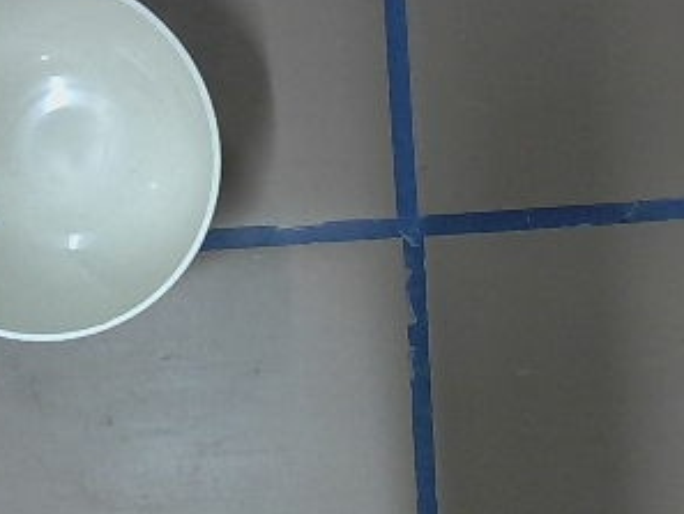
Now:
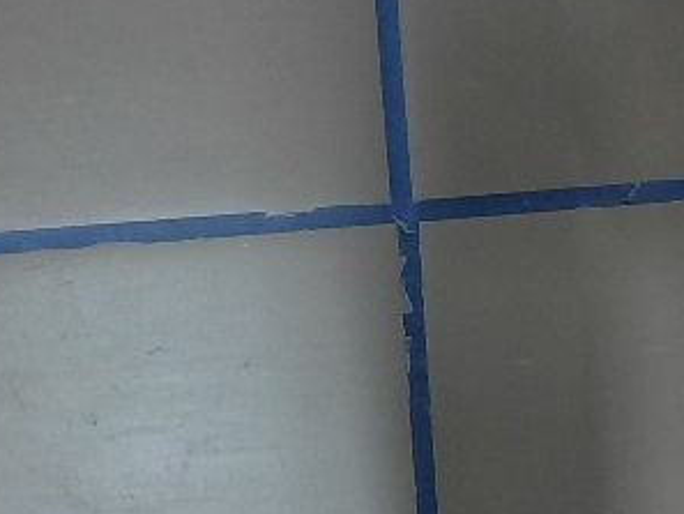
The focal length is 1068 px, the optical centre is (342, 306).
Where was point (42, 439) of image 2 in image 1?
[60, 439]
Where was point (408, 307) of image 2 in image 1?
[413, 318]
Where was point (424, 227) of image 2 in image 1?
[429, 241]
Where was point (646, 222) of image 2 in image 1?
[643, 239]
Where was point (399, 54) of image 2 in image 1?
[407, 75]
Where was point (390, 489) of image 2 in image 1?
[393, 493]
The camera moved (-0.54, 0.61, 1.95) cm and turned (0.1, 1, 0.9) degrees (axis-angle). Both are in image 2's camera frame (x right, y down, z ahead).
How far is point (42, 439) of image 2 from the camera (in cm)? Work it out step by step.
Match in image 1: (60, 439)
Lens distortion: small
With the camera's turn undone = (60, 439) rotated by (-0.1, -1, -0.9) degrees = (42, 446)
Disparity in y = 446 - 439 = 7 px, too small to triangulate
Estimated depth ≈ 49.5 cm
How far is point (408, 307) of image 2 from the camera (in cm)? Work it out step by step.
Match in image 1: (413, 318)
Lens distortion: small
With the camera's turn undone = (413, 318) rotated by (-0.1, -1, -0.9) degrees = (394, 319)
Disparity in x = 394 - 408 = -14 px
Pixels from centre = 394 - 342 = 52 px
Depth = (focal length × move right - pixels from centre × move ahead) / disparity = (1068 × (-0.54) - 52 × 1.95) / (-14) = (-576.72 - 101.4) / (-14) = -678.12 / (-14) = 48.4 cm
